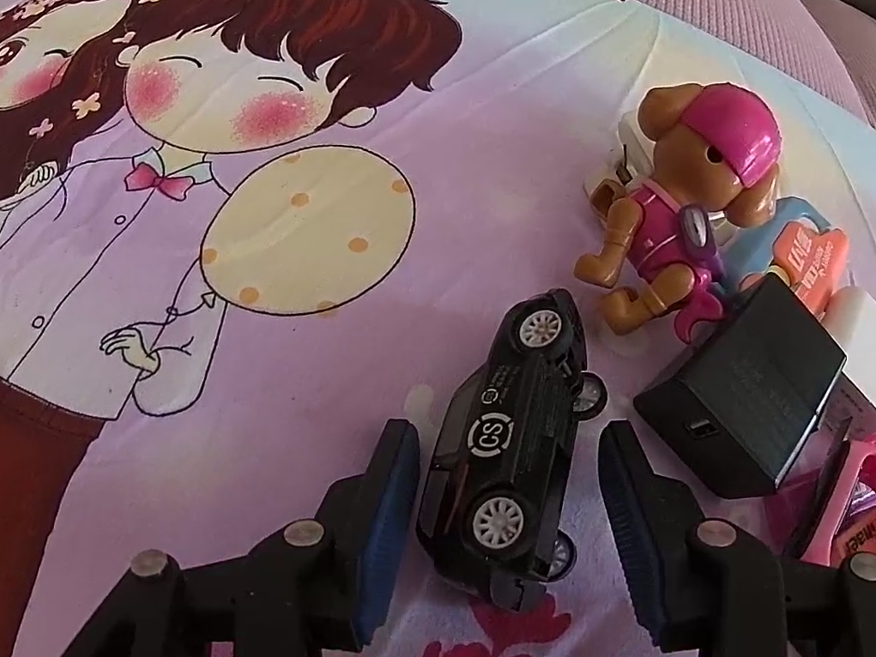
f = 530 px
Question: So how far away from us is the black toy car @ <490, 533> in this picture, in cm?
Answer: It's 9.1 cm away.

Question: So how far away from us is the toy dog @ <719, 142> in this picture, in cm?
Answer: It's 12.7 cm away.

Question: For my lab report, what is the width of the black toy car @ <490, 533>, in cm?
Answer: That'd be about 2.9 cm.

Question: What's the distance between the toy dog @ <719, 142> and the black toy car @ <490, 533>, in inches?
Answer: Just about 4.3 in.

